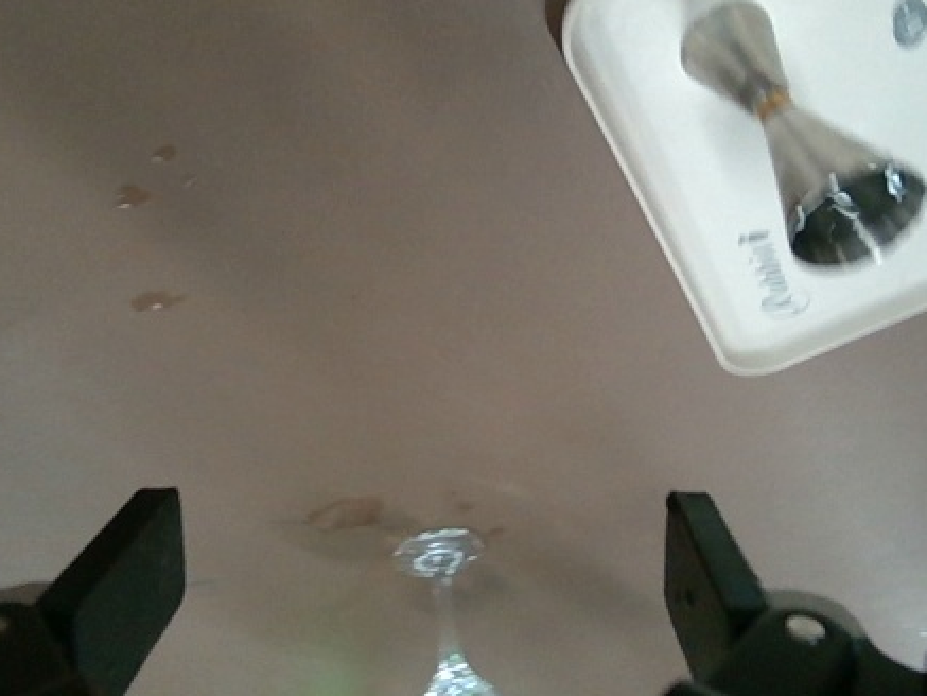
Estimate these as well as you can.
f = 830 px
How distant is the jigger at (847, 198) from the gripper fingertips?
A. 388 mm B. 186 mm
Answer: B
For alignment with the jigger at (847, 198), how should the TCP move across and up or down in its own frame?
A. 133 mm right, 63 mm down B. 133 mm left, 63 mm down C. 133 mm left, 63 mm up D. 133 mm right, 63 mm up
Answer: D
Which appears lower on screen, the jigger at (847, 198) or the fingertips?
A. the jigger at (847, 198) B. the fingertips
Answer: B
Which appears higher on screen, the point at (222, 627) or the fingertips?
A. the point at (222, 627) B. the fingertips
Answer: B
